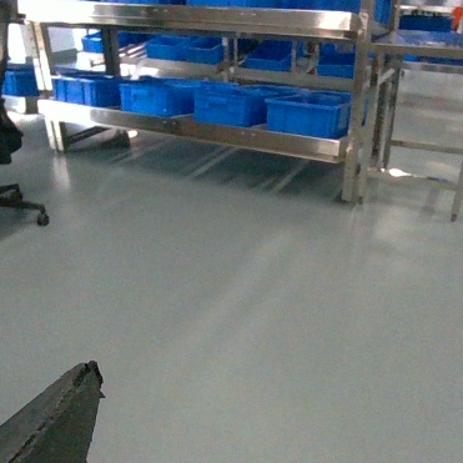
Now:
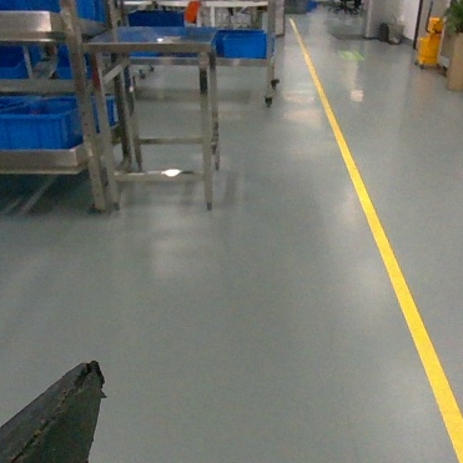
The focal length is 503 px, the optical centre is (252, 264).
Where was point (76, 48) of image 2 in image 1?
[364, 47]
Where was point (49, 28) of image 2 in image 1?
[347, 27]
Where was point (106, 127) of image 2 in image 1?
[371, 124]
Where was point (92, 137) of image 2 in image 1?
[356, 132]
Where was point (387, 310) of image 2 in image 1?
out of view
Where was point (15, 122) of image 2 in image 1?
[294, 110]
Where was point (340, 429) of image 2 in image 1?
out of view
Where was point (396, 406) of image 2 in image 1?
out of view
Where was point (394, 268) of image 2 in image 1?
out of view
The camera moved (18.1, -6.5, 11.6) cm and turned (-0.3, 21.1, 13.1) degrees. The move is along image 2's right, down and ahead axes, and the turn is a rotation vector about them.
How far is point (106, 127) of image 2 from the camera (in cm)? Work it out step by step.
Match in image 1: (371, 124)
Lens distortion: small
Corrected for the turn = (371, 124) rotated by (0.3, -21.1, -13.1) degrees = (150, 120)
Disparity in x = 150 - 106 = 44 px
Pixels from centre = 150 - 252 = -102 px
Depth = (focal length · move right - pixels from centre · move ahead) / disparity = (503 · 18.1 - (-102) · 11.6) / 44 = (9104.3 - (-1183.2)) / 44 = 10287.5 / 44 = 233.8 cm
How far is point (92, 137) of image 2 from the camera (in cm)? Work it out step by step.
Match in image 1: (356, 132)
Lens distortion: small
Corrected for the turn = (356, 132) rotated by (0.3, -21.1, -13.1) degrees = (137, 130)
Disparity in x = 137 - 92 = 45 px
Pixels from centre = 137 - 252 = -115 px
Depth = (focal length · move right - pixels from centre · move ahead) / disparity = (503 · 18.1 - (-115) · 11.6) / 45 = (9104.3 - (-1334)) / 45 = 10438.3 / 45 = 232.0 cm
